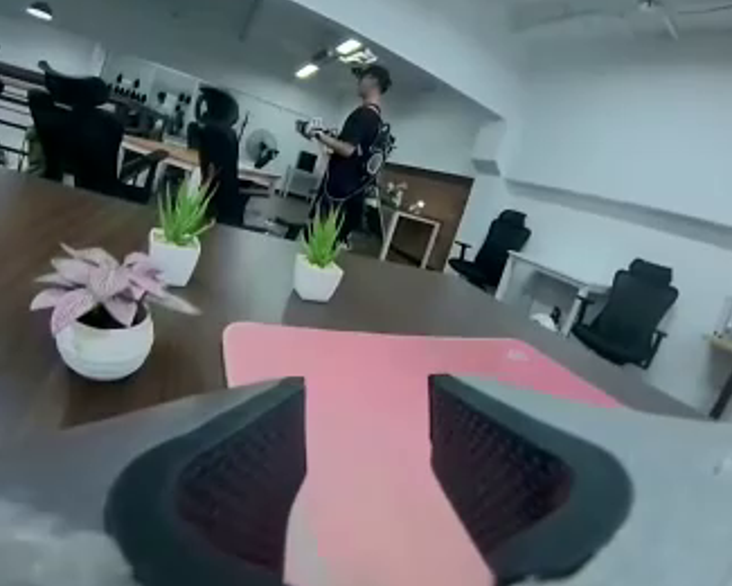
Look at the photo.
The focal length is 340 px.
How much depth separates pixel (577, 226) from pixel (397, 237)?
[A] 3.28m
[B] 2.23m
B
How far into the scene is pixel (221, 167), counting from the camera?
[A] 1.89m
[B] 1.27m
B
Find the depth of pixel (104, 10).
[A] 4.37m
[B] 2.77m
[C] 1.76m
B
